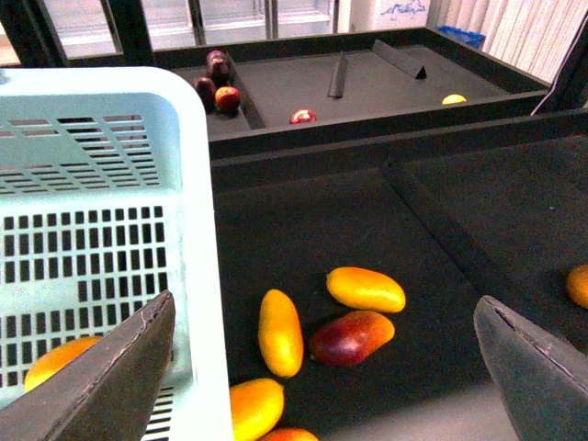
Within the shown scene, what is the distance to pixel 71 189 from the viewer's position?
1.271ft

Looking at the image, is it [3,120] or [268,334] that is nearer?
[3,120]

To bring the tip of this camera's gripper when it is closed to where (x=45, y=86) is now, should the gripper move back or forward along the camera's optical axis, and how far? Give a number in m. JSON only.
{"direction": "forward", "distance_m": 0.135}

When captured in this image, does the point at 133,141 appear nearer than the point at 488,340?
No

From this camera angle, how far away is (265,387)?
0.439m

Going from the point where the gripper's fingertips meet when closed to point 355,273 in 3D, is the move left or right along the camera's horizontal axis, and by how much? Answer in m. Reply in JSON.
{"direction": "right", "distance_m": 0.087}

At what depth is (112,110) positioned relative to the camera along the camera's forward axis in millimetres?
256

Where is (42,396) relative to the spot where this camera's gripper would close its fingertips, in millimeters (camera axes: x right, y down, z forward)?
(-52, 8, -37)

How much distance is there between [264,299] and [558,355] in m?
0.493

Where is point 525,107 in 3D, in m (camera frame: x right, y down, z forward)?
(0.618, -0.312, 0.966)

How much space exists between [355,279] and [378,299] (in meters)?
0.046

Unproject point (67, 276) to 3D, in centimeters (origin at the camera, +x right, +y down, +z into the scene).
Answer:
(-25.3, 5.7, 40.5)

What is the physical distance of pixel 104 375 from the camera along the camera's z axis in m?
0.069

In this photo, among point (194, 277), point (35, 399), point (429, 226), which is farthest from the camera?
point (429, 226)

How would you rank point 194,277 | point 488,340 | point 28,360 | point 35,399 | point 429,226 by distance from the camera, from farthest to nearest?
1. point 429,226
2. point 28,360
3. point 194,277
4. point 488,340
5. point 35,399

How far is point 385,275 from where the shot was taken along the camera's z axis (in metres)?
0.579

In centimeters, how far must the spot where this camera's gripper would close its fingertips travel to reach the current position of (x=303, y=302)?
48.3

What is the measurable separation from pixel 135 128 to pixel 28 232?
8.62 inches

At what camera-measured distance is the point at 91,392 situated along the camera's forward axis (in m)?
0.065

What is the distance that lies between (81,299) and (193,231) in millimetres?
256

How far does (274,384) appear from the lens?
446 mm

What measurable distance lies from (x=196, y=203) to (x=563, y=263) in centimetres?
69.4

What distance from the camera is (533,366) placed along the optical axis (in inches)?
3.10

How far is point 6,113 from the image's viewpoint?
0.246 meters

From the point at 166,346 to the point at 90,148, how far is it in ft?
0.884

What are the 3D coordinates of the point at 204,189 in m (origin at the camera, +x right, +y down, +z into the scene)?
(-0.059, -0.023, 0.239)

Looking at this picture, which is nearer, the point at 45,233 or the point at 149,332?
the point at 149,332
